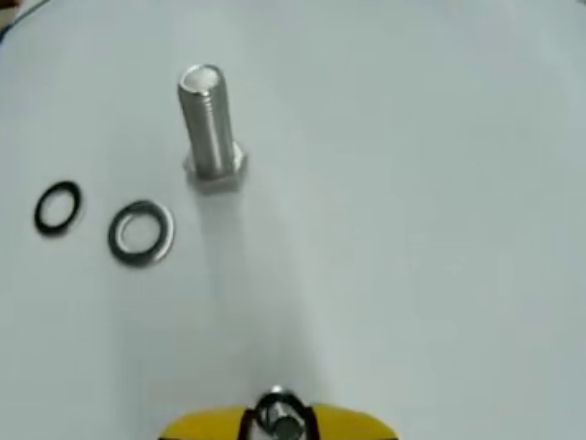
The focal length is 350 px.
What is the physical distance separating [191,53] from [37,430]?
0.833ft

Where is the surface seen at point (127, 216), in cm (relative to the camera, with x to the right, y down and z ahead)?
(-8.5, -0.3, 16.6)

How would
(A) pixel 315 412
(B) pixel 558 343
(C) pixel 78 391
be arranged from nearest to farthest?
1. (A) pixel 315 412
2. (C) pixel 78 391
3. (B) pixel 558 343

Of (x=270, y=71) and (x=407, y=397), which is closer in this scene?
(x=407, y=397)

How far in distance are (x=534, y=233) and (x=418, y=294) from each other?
0.319 feet

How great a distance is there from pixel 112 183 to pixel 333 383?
0.502 feet

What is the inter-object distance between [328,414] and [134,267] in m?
0.11

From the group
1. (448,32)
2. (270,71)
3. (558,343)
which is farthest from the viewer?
(448,32)

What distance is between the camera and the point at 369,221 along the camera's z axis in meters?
0.17

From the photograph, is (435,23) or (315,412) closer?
(315,412)

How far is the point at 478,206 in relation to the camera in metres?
0.18

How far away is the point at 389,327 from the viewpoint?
0.497ft

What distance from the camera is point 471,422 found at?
0.13 meters

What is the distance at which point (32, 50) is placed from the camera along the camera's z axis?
232 mm

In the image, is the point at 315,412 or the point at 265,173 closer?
the point at 315,412

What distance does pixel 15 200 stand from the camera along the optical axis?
0.548 feet

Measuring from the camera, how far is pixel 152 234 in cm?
16.3

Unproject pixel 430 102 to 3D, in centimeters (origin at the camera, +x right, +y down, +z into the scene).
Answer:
(9.4, -8.1, 21.7)

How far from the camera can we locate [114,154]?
18.3 centimetres

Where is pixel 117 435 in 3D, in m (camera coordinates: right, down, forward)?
(-0.077, 0.095, 0.120)

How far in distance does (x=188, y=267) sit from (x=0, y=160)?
169mm

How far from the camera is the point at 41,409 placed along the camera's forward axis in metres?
0.12

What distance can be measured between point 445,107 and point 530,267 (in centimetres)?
11.8
